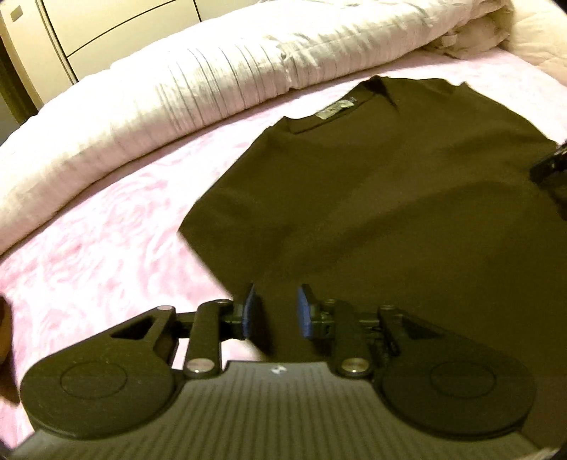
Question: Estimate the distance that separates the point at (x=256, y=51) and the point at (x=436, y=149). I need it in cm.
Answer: About 25.6 centimeters apart.

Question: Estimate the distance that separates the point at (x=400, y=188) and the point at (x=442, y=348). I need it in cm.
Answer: About 18.2 centimeters apart.

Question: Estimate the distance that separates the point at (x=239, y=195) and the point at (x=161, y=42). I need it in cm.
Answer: About 58.1 centimeters apart.

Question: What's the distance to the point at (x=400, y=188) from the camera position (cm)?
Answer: Looks like 21.6 centimeters.

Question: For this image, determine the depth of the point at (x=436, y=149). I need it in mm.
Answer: Depth: 235 millimeters.

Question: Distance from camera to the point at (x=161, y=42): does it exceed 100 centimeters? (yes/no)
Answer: no

